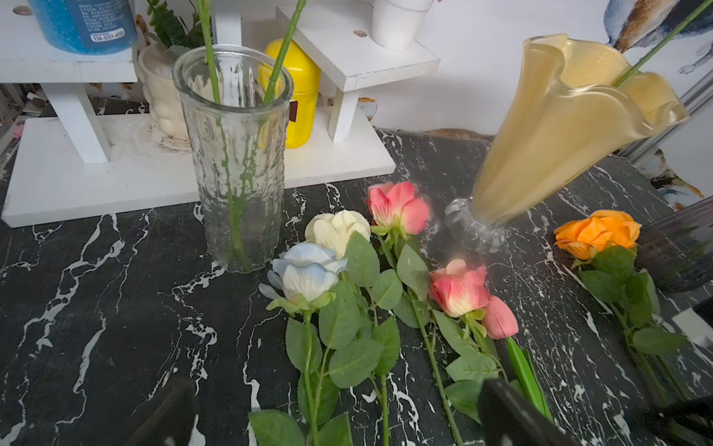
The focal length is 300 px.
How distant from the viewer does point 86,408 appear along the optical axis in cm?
22.6

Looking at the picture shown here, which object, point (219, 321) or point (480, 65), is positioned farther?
point (480, 65)

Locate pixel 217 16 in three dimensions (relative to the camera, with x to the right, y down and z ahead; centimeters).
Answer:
(-13.3, -18.4, 28.1)

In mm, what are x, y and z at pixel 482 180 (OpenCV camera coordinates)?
(159, -50, 396)

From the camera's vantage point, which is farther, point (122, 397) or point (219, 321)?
point (219, 321)

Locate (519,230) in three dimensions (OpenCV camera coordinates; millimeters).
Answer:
(251, 11, 483)

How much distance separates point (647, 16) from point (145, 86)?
0.757 m

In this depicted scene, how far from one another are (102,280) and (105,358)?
7.4 centimetres

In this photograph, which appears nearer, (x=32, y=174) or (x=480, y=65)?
(x=32, y=174)

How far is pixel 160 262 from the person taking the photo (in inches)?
12.16

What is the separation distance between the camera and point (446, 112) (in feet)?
1.931

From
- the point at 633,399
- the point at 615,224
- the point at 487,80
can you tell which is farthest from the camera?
the point at 487,80

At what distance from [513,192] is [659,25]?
450mm

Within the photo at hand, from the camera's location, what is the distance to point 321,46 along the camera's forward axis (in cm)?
32.7

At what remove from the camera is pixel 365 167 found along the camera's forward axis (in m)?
0.456

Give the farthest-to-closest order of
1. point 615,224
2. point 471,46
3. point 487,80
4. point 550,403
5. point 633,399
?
point 487,80, point 471,46, point 615,224, point 633,399, point 550,403

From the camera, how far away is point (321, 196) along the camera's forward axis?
42.3 cm

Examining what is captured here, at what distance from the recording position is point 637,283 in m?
0.421

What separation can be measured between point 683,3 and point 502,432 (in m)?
0.735

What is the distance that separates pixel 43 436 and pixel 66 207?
0.657ft

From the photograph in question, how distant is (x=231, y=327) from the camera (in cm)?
29.2

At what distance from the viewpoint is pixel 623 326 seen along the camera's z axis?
0.421 m

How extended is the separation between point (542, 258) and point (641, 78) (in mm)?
234
